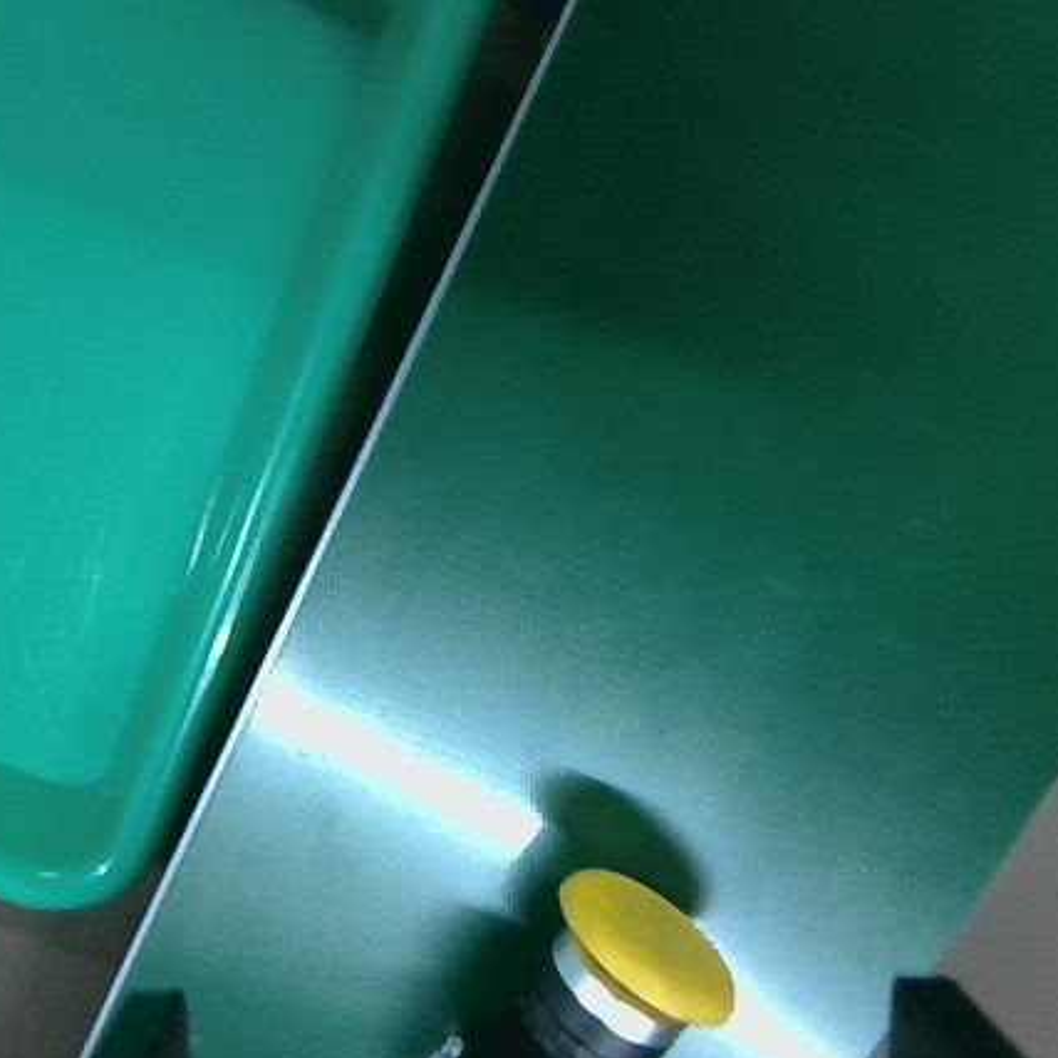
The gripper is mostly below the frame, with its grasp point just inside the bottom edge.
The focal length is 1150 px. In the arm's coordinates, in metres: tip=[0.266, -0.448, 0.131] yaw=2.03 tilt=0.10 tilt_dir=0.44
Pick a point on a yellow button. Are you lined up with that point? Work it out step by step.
Yellow button: at (647, 947)
Where the gripper would land: (507, 812)
Offset right in the image: about 0.024 m
Offset up in the image: about -0.019 m
Image right, in the arm's axes = (cos(yaw), sin(yaw)) = (cos(2.03), sin(2.03)) = (-0.443, 0.896)
Image up, in the arm's axes = (-sin(yaw), cos(yaw)) = (-0.896, -0.443)
Move = offset right * image right + offset up * image up = 0.024 * (-0.443, 0.896) + (-0.019) * (-0.896, -0.443) = (0.006, 0.030) m
Target = tip + move = (0.266, -0.448) + (0.006, 0.030) = (0.272, -0.418) m
Distance to move = sqrt(0.006^2 + 0.030^2) = 0.031 m
Lined up (within 0.02 m)? 0.031 >= 0.02, so no
